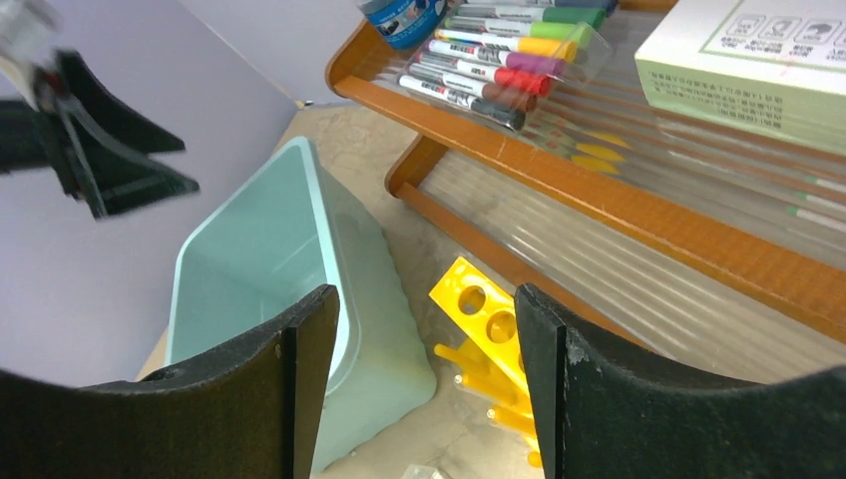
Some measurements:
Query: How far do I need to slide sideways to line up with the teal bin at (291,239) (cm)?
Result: left 16.8 centimeters
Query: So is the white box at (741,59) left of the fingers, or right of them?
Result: right
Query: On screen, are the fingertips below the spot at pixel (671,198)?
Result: yes
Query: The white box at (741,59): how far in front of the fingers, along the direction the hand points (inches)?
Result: 2.8 inches
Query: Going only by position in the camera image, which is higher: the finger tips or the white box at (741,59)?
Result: the white box at (741,59)
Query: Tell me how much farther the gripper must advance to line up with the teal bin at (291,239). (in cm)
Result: 25.4 centimeters
